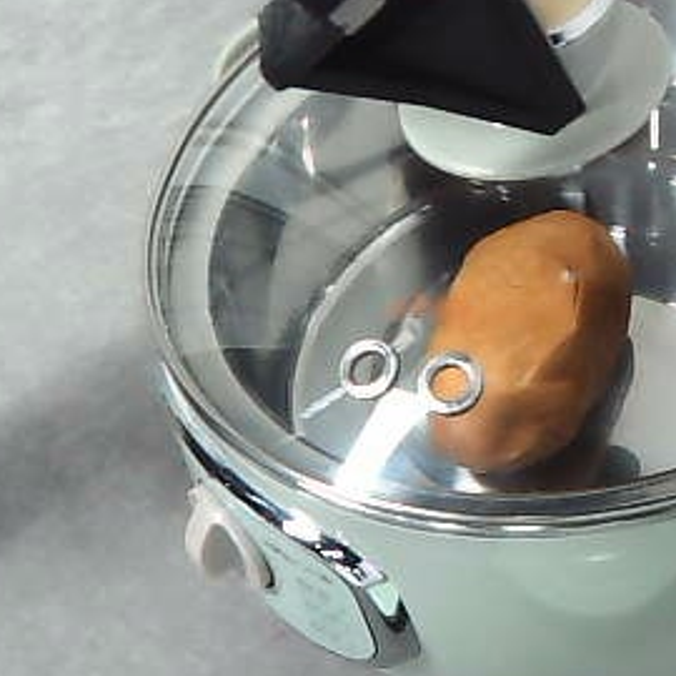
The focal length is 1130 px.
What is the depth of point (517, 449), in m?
0.354
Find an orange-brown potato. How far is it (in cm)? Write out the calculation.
Pixel: (537, 304)
Endpoints: (484, 470), (570, 212)
Size in the image = sqrt((570 - 484)**2 + (470 - 212)**2) = 272 px
Actual size ~ 8.7 cm
Depth = focal length * actual size / size in the image = 1130 * 8.7 / 272 = 36.1 cm
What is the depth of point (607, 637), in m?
0.300
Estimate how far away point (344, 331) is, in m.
0.437
